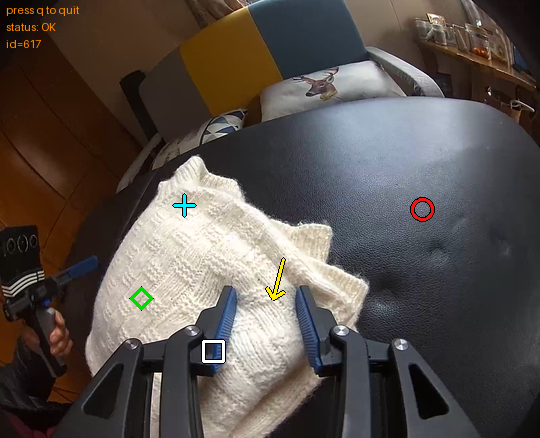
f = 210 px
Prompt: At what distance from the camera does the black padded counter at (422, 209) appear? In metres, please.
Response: 0.147

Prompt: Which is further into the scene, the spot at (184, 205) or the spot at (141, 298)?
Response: spot at (184, 205)

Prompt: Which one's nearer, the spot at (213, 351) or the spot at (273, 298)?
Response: spot at (213, 351)

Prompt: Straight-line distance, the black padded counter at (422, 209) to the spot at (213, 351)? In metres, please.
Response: 0.192

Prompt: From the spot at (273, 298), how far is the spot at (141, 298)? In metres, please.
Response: 0.104

